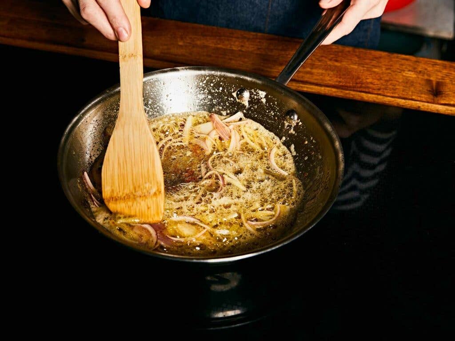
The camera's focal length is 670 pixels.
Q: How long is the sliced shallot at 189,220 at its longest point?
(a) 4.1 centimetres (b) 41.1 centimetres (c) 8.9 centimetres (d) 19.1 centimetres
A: a
